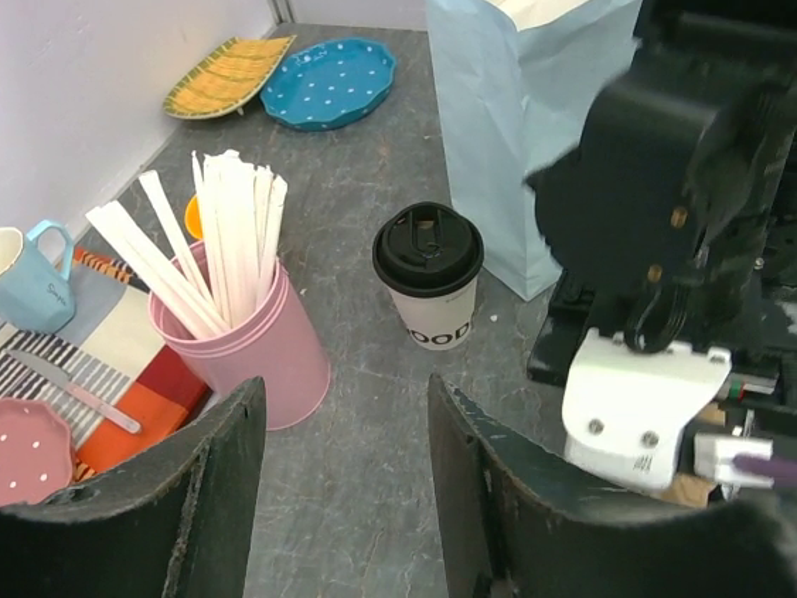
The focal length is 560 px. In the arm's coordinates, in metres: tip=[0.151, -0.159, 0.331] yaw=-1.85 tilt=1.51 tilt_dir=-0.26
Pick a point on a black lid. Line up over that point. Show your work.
Black lid: pixel (426, 250)
Spot straight below the gripper: (458, 597)
Offset right in the image ≈ 0.011 m, after correcting for the viewing angle (in raw pixels, the point is left of the landing spot)
Offset up in the image ≈ 0.229 m
Image right, in the arm's axes = (cos(yaw), sin(yaw)) = (cos(-1.85), sin(-1.85)) = (-0.276, -0.961)
Image up, in the arm's axes = (-sin(yaw), cos(yaw)) = (0.961, -0.276)
Move = offset right × image right + offset up × image up = 0.011 × (-0.276, -0.961) + 0.229 × (0.961, -0.276) = (0.217, -0.074) m
Target = tip + move = (0.151, -0.159) + (0.217, -0.074) = (0.368, -0.233) m
Distance to move = √(0.217² + (-0.074)²) = 0.229 m
Lined up before the move (within 0.02 m)? 0.229 ≥ 0.02, so no
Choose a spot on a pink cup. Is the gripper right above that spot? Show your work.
Pink cup: pixel (276, 346)
Spot straight below the gripper: (458, 597)
Offset right in the image ≈ -0.111 m
Offset up in the image ≈ 0.163 m
Image right, in the arm's axes = (cos(yaw), sin(yaw)) = (cos(-1.85), sin(-1.85)) = (-0.276, -0.961)
Image up, in the arm's axes = (-sin(yaw), cos(yaw)) = (0.961, -0.276)
Move = offset right × image right + offset up × image up = -0.111 × (-0.276, -0.961) + 0.163 × (0.961, -0.276) = (0.187, 0.062) m
Target = tip + move = (0.151, -0.159) + (0.187, 0.062) = (0.338, -0.097) m
Distance to move = √(0.187² + 0.062²) = 0.197 m
Lined up (within 0.02 m)? 0.197 ≥ 0.02, so no
